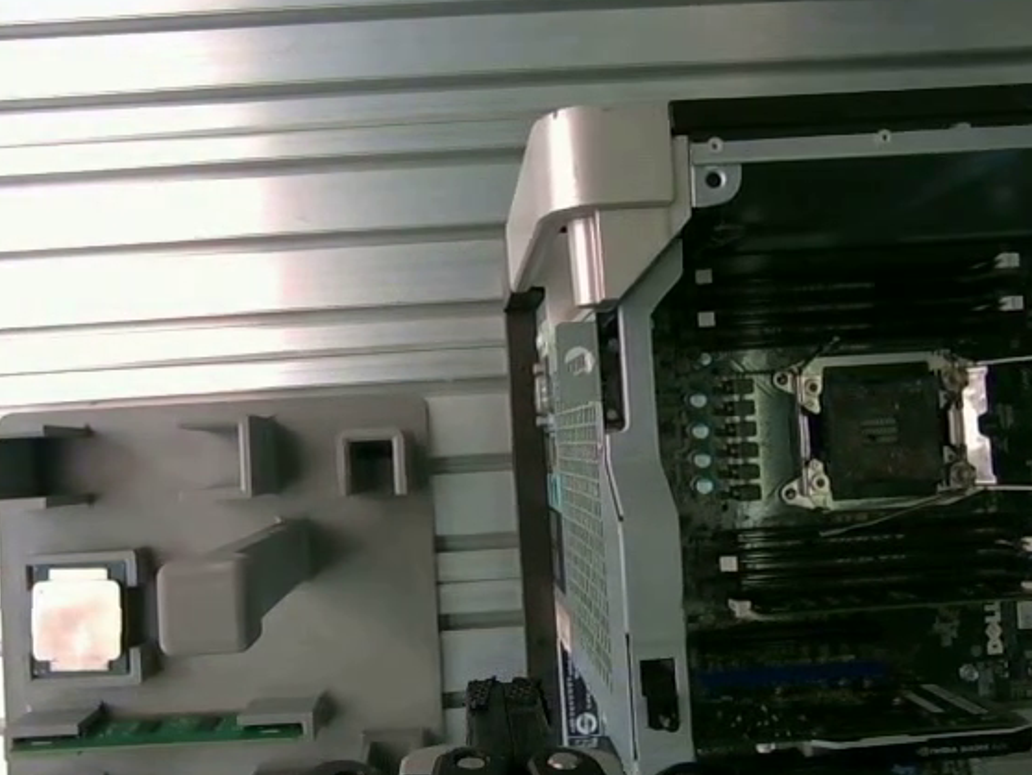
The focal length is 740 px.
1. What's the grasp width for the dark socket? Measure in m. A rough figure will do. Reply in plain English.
Looks like 0.06 m.
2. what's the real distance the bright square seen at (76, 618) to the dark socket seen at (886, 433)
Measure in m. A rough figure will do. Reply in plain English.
Just about 0.40 m.
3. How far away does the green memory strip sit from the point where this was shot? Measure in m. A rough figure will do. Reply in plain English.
Roughly 0.34 m from the viewpoint.
